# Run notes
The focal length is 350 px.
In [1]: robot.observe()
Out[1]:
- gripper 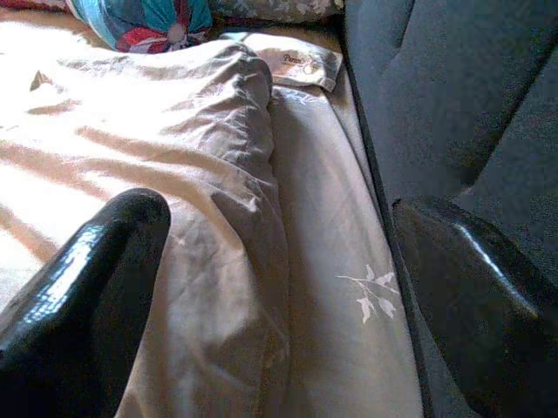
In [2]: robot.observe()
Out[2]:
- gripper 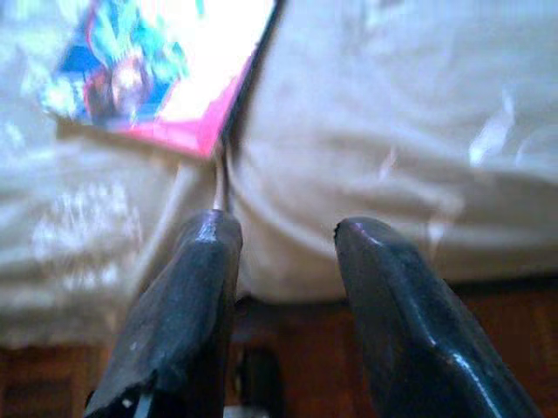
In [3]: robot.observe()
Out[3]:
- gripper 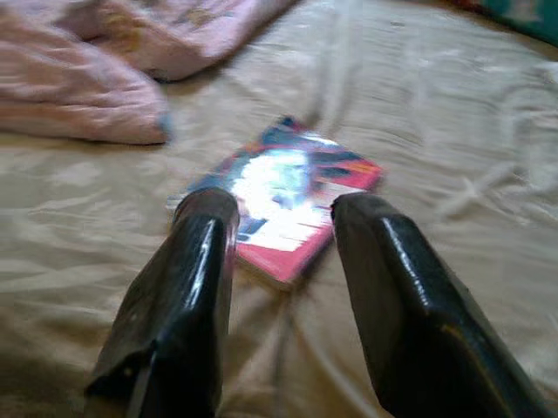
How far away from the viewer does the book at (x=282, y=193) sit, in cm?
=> 36.5 cm.
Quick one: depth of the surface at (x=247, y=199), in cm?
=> 35.5 cm.
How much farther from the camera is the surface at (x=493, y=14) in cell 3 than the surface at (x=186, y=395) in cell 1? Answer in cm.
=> 58.9 cm.
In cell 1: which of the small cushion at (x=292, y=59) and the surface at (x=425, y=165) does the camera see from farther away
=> The small cushion at (x=292, y=59).
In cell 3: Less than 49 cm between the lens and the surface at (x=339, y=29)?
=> No.
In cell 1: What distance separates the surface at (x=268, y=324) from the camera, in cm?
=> 28.6 cm.
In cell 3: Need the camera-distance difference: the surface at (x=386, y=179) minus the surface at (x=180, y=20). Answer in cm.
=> -20.5 cm.
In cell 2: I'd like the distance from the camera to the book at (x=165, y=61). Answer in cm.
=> 27.4 cm.
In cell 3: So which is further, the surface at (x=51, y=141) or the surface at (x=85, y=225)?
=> The surface at (x=51, y=141).
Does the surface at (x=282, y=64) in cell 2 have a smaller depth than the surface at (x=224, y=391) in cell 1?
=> No.
